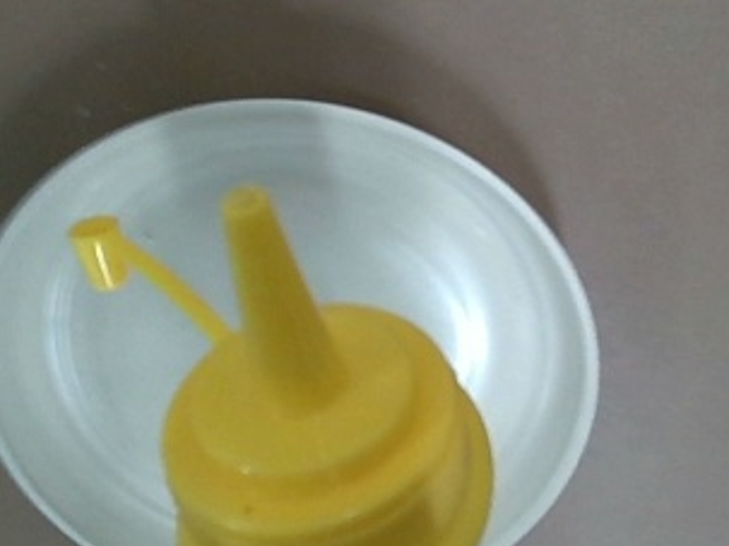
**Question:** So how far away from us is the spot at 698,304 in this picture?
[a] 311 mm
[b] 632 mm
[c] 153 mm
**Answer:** a

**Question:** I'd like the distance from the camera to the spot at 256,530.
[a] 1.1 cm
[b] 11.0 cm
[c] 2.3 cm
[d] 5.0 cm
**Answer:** b

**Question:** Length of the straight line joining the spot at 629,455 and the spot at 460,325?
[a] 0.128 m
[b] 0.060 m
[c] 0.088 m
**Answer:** c

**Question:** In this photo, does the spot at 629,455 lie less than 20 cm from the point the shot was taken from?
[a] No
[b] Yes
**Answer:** a

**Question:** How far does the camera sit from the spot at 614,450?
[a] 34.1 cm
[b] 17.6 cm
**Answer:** a

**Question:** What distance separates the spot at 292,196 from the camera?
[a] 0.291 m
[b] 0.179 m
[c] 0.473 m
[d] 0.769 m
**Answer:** a

